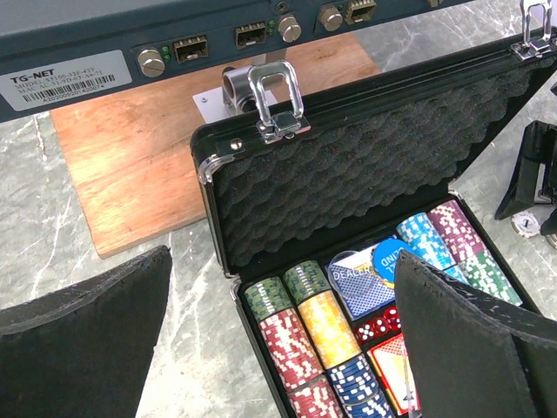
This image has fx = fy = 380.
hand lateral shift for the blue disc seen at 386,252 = right by 10.3 centimetres
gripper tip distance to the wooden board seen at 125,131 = 40.1 centimetres
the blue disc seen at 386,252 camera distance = 41.4 centimetres
